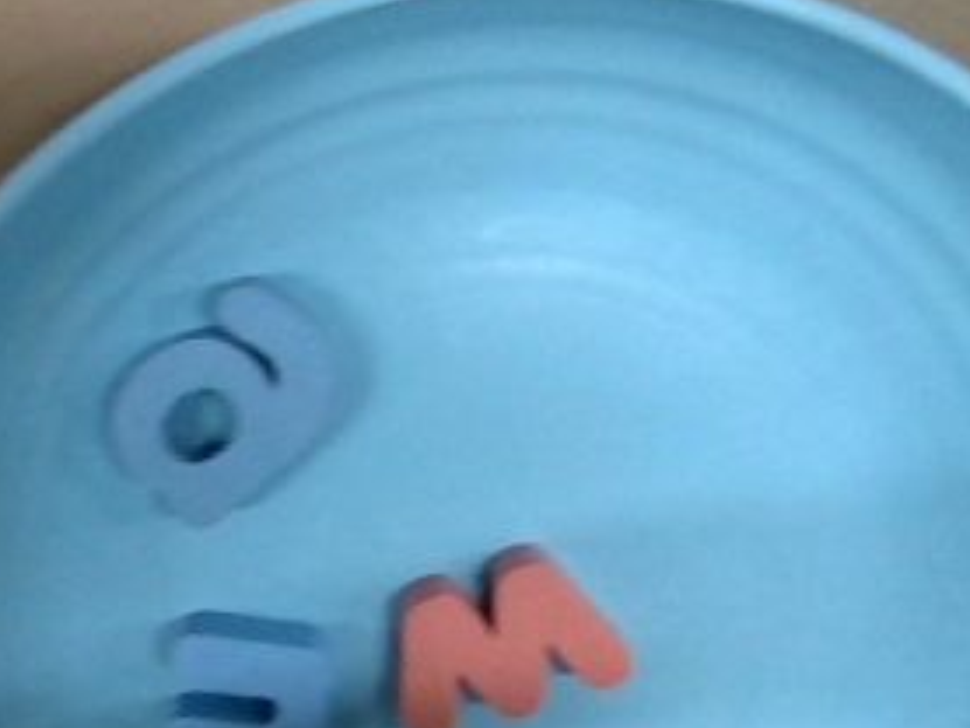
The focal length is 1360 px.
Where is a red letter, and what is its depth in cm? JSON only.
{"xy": [499, 642], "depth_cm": 19.9}
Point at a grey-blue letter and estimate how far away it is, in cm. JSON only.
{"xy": [211, 407], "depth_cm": 19.3}
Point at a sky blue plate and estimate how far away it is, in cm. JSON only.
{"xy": [943, 323], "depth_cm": 18.5}
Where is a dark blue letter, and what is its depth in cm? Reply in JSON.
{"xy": [239, 726], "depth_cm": 20.6}
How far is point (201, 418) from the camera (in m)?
0.19
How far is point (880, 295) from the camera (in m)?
0.18
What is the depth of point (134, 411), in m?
0.19
